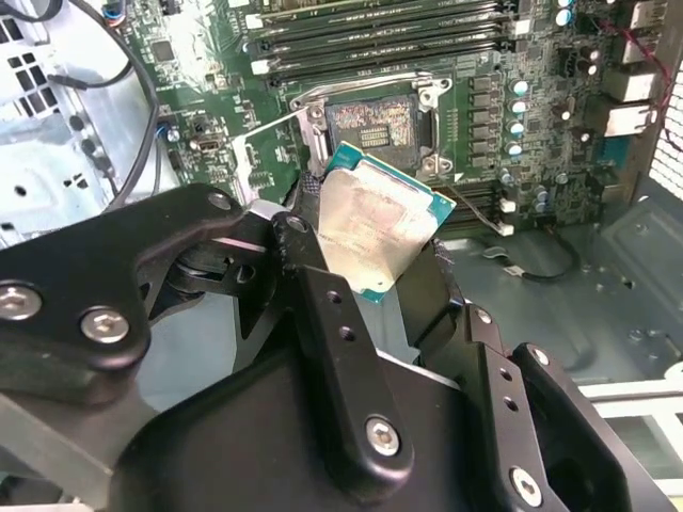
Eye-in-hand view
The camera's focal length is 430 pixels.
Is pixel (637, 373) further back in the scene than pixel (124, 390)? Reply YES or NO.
YES
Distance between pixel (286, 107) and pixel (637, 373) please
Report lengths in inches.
about 9.8 in
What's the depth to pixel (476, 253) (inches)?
about 12.7 in
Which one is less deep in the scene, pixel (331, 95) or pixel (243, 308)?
pixel (243, 308)
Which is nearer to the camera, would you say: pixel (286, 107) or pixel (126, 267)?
pixel (126, 267)
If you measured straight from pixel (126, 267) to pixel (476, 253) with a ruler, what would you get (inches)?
about 11.3 in
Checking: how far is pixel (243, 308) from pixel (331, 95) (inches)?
about 7.7 in
